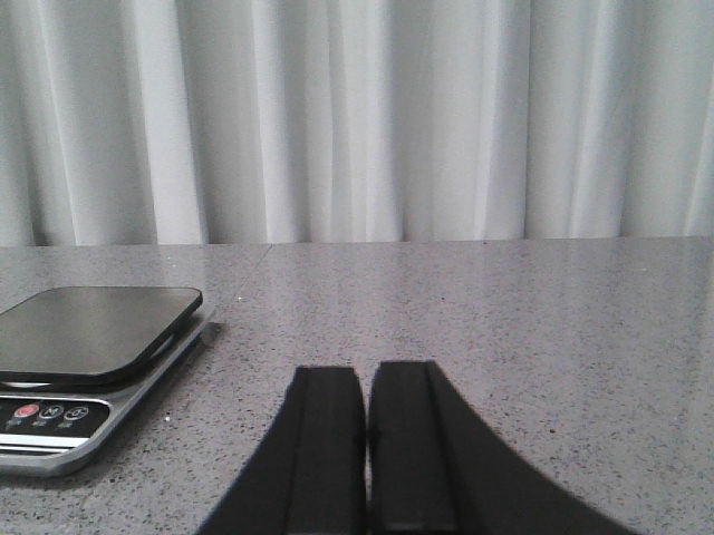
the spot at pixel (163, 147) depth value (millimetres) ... 726
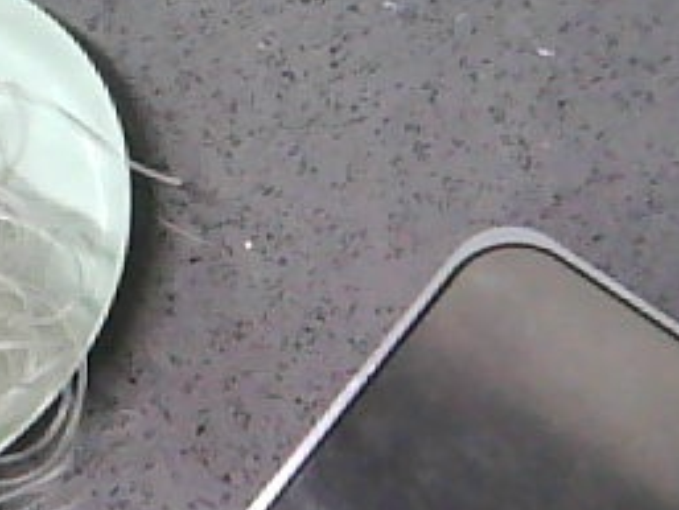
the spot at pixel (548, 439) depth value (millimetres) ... 341
